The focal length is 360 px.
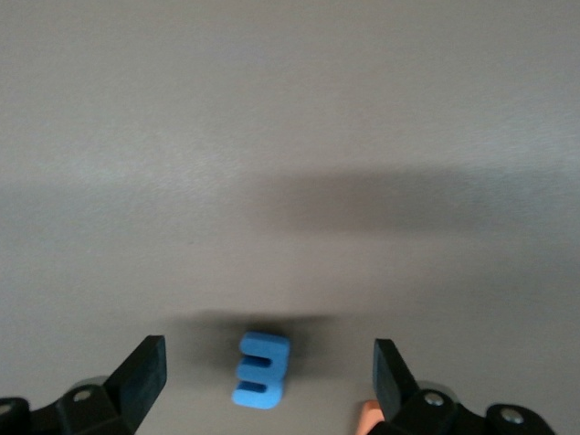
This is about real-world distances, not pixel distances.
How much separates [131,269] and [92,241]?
0.080 feet

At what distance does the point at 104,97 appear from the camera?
0.17m

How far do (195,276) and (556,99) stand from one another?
0.20 m

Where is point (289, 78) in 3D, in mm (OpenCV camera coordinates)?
(0, -66, 169)

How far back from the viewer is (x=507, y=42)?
16.5cm

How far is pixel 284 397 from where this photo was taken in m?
0.18

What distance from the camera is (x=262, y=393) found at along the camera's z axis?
178 mm

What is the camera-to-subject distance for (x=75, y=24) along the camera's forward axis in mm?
170

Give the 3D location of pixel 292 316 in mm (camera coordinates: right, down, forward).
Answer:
(1, 51, 180)

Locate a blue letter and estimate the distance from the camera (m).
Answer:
(262, 369), 0.177 m

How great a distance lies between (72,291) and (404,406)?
0.17 m

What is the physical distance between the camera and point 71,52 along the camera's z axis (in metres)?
0.17

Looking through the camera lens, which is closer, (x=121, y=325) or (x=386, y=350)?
(x=386, y=350)

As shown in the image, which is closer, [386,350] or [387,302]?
[386,350]

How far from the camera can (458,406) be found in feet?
0.34

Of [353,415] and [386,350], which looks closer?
[386,350]

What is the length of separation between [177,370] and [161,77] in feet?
0.49

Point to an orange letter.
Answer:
(367, 419)

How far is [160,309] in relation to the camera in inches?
7.18
